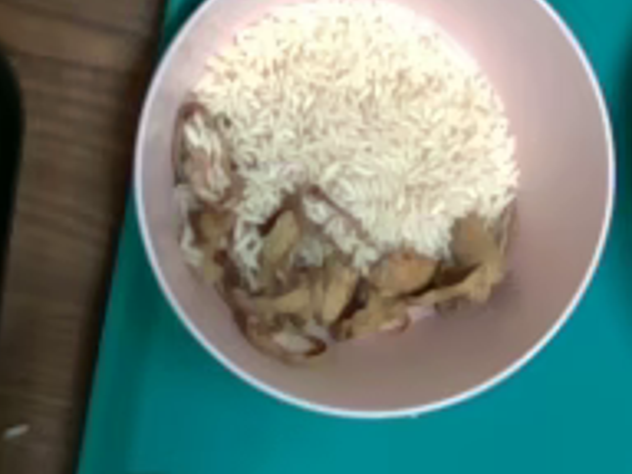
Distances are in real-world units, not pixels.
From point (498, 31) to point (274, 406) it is 12.3 cm.
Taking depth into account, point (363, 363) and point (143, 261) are 6.6 cm apart.
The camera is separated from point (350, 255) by 28.5 cm.
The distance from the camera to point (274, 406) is 31.3 cm.
